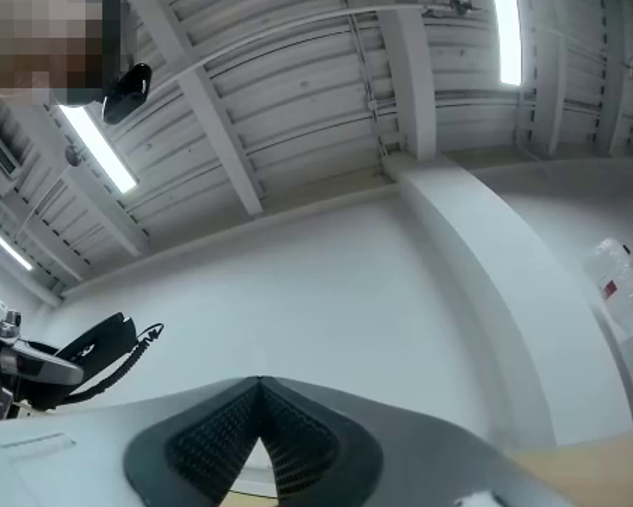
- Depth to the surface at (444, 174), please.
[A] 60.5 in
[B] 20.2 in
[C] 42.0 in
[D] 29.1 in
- A
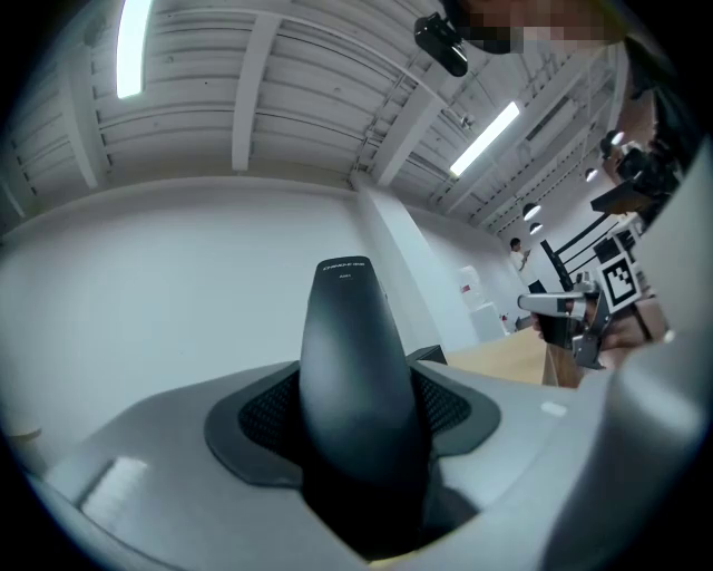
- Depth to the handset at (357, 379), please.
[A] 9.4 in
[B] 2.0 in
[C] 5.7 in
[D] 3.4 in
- D
